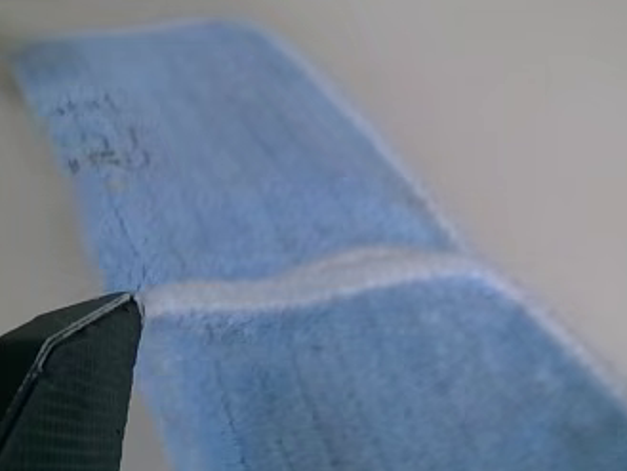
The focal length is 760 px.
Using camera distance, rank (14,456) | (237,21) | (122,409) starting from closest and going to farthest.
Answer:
1. (14,456)
2. (122,409)
3. (237,21)

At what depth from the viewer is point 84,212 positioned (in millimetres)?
251

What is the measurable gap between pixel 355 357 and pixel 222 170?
0.295 ft

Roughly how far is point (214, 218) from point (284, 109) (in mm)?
70

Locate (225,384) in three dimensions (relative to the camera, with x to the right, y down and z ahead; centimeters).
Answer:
(-2.4, 4.0, 20.6)

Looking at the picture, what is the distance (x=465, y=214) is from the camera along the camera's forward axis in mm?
274

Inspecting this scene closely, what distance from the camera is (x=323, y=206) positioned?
25.7 cm

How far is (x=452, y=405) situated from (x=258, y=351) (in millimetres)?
56

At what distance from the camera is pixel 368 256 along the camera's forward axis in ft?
0.796

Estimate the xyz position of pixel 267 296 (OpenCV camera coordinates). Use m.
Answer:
(-0.013, 0.018, 0.227)

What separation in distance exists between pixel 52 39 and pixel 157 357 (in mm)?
170

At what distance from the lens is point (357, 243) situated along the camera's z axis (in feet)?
0.809

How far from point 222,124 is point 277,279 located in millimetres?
81

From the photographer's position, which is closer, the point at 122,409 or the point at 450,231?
the point at 122,409

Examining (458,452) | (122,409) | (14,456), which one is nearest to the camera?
(14,456)

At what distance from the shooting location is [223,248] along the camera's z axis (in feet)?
0.782

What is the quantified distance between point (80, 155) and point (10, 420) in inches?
8.52

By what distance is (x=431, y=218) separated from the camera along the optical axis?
0.266 m

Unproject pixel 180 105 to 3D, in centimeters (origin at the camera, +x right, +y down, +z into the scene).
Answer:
(-5.1, -4.9, 29.4)

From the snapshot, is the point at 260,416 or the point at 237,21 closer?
the point at 260,416

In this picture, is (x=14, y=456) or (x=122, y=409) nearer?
(x=14, y=456)

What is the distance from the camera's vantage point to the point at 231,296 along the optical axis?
0.226 metres

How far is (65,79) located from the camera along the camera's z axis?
0.301m
